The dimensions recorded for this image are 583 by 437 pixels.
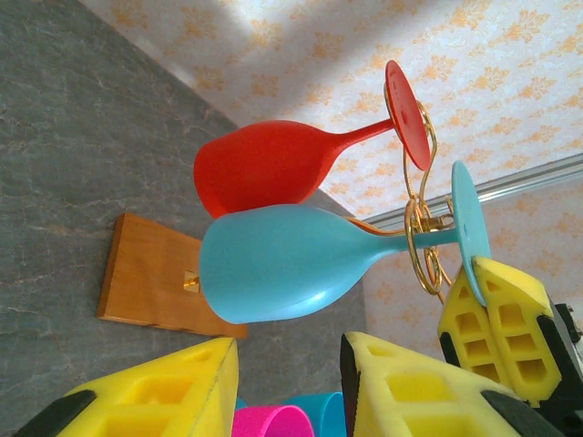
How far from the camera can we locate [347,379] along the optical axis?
84 millimetres

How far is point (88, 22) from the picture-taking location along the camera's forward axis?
0.471 meters

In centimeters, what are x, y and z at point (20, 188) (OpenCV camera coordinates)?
(-26.3, -3.1, 35.0)

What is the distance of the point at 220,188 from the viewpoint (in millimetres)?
286

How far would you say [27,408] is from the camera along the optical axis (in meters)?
0.308

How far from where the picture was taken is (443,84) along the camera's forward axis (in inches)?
23.87

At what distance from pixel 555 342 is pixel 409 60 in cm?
51.8

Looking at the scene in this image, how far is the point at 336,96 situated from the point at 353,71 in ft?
0.191

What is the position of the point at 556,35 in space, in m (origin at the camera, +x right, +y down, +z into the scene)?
(0.398, -0.273, 0.526)

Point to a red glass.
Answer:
(264, 168)

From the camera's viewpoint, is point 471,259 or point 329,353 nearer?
point 471,259

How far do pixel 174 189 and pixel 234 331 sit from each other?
0.218 meters

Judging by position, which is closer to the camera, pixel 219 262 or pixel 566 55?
pixel 219 262

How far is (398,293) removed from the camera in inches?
36.83

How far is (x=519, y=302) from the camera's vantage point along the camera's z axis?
0.160 meters

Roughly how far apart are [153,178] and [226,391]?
1.479ft

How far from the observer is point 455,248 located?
88.8 cm
